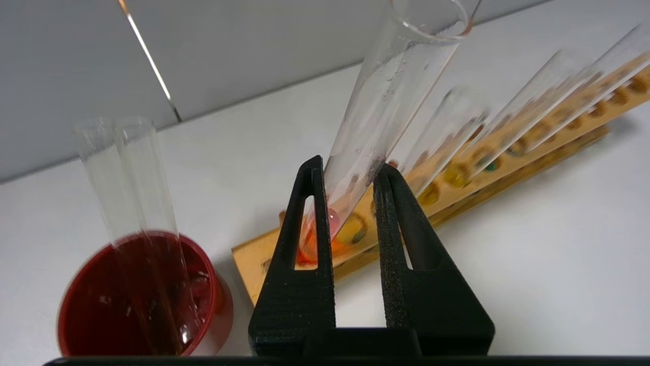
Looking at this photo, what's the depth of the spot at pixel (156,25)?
26.0 cm.
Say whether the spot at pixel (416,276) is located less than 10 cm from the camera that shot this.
Yep.
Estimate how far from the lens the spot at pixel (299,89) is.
37.8 cm.
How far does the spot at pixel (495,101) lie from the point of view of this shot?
39.3 cm.
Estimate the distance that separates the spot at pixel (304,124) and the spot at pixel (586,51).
42.3 cm.
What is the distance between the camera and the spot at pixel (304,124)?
35.4 cm.
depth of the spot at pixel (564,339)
26.6 cm.
